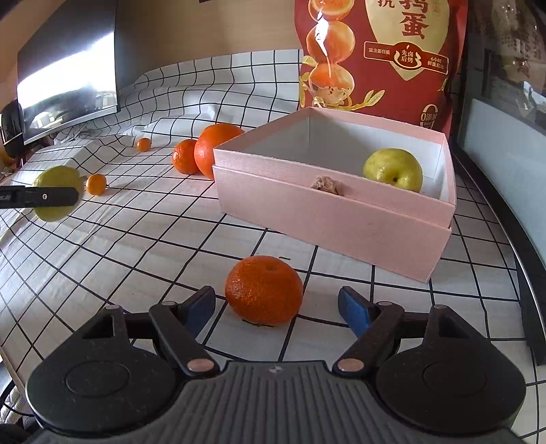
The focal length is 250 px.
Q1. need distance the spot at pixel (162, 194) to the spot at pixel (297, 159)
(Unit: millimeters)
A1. 182 mm

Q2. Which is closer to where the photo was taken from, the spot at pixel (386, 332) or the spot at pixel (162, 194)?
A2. the spot at pixel (386, 332)

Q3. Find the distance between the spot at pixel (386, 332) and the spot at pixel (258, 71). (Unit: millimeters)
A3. 509 mm

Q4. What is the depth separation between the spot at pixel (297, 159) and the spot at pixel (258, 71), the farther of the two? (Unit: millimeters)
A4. 99 mm

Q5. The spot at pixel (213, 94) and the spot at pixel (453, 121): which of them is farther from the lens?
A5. the spot at pixel (213, 94)

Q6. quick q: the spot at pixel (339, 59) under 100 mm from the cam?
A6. nope

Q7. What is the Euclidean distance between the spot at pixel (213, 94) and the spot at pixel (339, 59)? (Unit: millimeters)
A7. 261 mm

